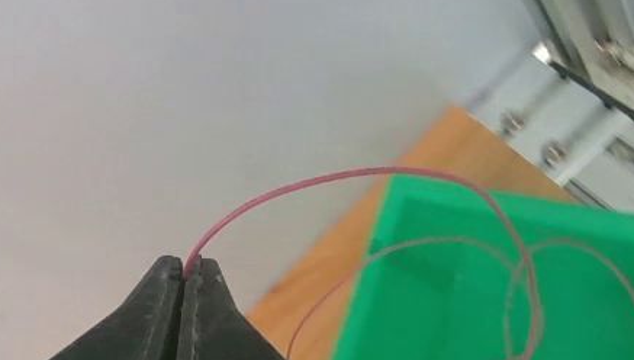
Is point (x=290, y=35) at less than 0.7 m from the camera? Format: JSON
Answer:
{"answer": true}
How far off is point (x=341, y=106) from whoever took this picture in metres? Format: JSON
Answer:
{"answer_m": 0.333}
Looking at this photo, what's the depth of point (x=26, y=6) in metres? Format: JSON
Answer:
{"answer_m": 0.209}
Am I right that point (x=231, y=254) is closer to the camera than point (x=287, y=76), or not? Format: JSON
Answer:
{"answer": false}
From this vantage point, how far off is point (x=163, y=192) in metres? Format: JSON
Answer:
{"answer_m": 0.302}
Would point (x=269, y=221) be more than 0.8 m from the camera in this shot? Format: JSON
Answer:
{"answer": false}
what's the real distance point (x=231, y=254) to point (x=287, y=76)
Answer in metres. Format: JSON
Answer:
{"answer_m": 0.118}
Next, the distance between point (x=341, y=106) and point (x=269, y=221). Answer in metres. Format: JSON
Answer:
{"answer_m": 0.079}
